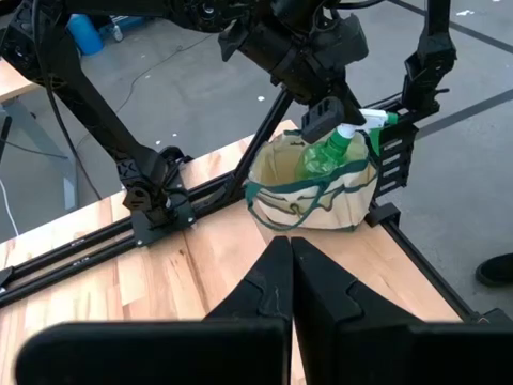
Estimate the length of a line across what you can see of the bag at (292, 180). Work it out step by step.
True size ≈ 20.1 cm
Endpoints: (248, 180), (375, 180)
Apparent size = 375 - 248 = 127 px
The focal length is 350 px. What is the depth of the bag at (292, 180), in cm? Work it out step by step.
Depth = focal length * true size / apparent size = 350 * 20.1 / 127 = 55.4 cm
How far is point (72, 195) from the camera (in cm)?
216.3
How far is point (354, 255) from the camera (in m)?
0.58
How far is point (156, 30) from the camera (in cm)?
397.2
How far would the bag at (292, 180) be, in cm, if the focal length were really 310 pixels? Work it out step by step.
Depth = focal length * true size / apparent size = 310 * 20.1 / 127 = 49.1 cm
